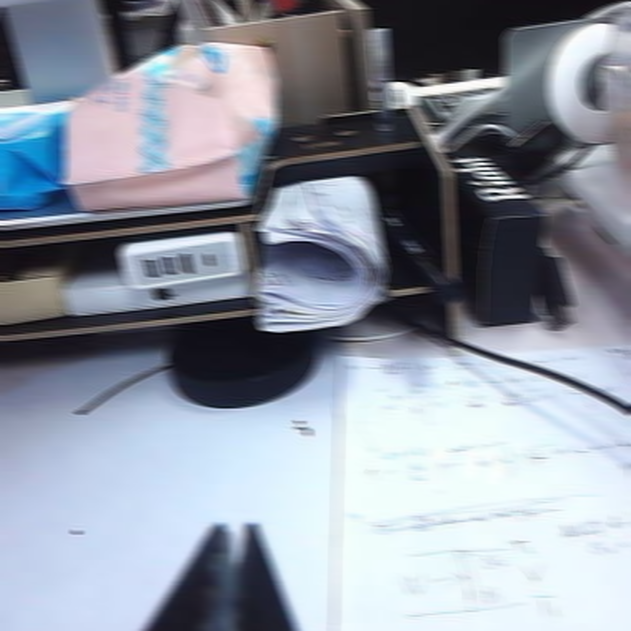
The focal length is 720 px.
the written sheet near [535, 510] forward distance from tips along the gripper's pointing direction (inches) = 7
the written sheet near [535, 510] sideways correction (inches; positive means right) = 4
